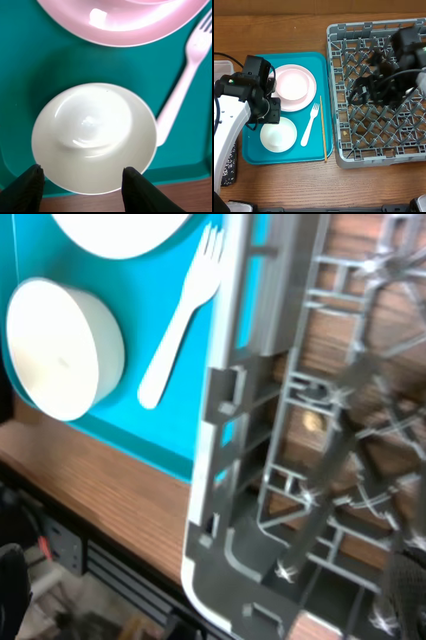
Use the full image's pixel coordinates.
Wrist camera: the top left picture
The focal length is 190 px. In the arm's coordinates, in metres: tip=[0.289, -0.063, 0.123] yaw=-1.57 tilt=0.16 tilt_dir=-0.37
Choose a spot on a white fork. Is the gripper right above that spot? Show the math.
White fork: at (189, 70)
Where the gripper would land: (76, 106)
Error right in the picture ≈ 0.117 m
Error up in the picture ≈ 0.039 m
Picture right, in the arm's axes = (cos(yaw), sin(yaw)) = (cos(-1.57), sin(-1.57)) = (0.001, -1.000)
Picture up, in the arm's axes = (-sin(yaw), cos(yaw)) = (1.000, 0.001)
Move = error right * picture right + error up * picture up = 0.117 * (0.001, -1.000) + 0.039 * (1.000, 0.001) = (0.039, -0.117) m
Target = tip + move = (0.289, -0.063) + (0.039, -0.117) = (0.328, -0.180) m
Length of the move = sqrt(0.039^2 + (-0.117)^2) = 0.123 m
Lined up (within 0.02 m)? 0.123 >= 0.02, so no
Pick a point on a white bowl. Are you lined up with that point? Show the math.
White bowl: at (95, 136)
Where the gripper would land: (76, 106)
Error right in the picture ≈ 0.021 m
Error up in the picture ≈ -0.037 m
Picture right, in the arm's axes = (cos(yaw), sin(yaw)) = (cos(-1.57), sin(-1.57)) = (0.001, -1.000)
Picture up, in the arm's axes = (-sin(yaw), cos(yaw)) = (1.000, 0.001)
Move = error right * picture right + error up * picture up = 0.021 * (0.001, -1.000) + (-0.037) * (1.000, 0.001) = (-0.037, -0.021) m
Target = tip + move = (0.289, -0.063) + (-0.037, -0.021) = (0.252, -0.084) m
Length of the move = sqrt((-0.037)^2 + (-0.021)^2) = 0.043 m
Lined up (within 0.02 m)? 0.043 >= 0.02, so no
